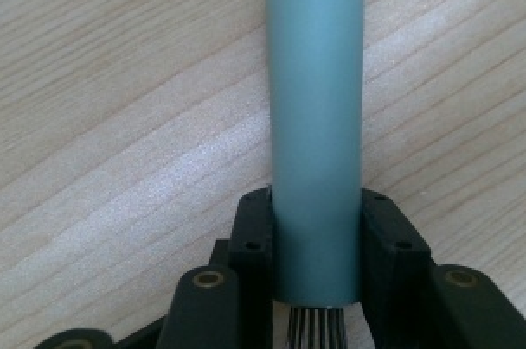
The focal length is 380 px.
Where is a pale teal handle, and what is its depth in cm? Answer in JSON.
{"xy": [315, 18], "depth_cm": 7.4}
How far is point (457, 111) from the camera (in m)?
0.111
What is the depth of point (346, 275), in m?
0.083
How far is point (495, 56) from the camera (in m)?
0.110
